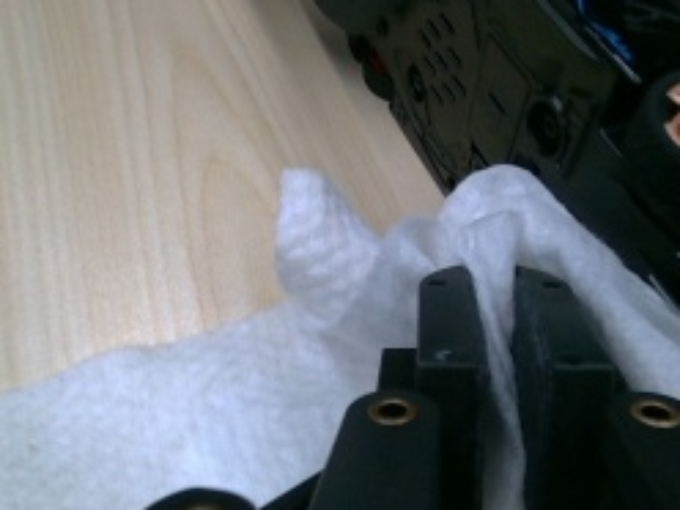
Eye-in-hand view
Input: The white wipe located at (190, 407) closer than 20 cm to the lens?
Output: yes
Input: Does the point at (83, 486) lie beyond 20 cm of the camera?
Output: no
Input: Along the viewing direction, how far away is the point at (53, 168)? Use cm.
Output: 15.3 cm
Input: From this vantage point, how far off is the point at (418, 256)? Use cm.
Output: 10.0 cm
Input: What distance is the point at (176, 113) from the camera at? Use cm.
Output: 16.3 cm
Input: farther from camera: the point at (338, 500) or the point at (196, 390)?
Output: the point at (196, 390)
